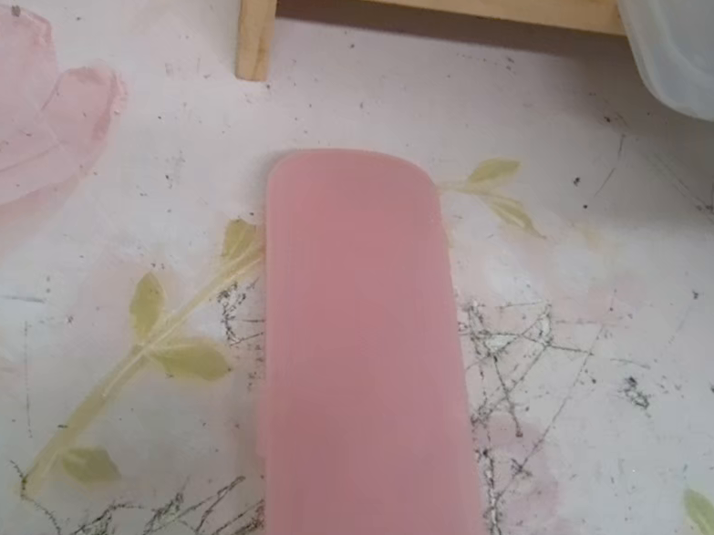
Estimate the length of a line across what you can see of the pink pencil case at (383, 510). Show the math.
True size ~ 7.7 cm
Endpoints: (265, 525), (483, 499)
Apparent size = sqrt((483 - 265)**2 + (525 - 499)**2) = 220 px
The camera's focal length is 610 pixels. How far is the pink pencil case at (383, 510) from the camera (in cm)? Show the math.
Depth = focal length * true size / apparent size = 610 * 7.7 / 220 = 21.4 cm
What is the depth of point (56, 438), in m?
0.214
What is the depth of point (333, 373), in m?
0.223
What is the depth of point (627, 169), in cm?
31.0
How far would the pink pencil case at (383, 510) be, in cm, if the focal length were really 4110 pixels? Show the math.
Depth = focal length * true size / apparent size = 4110 * 7.7 / 220 = 143.8 cm
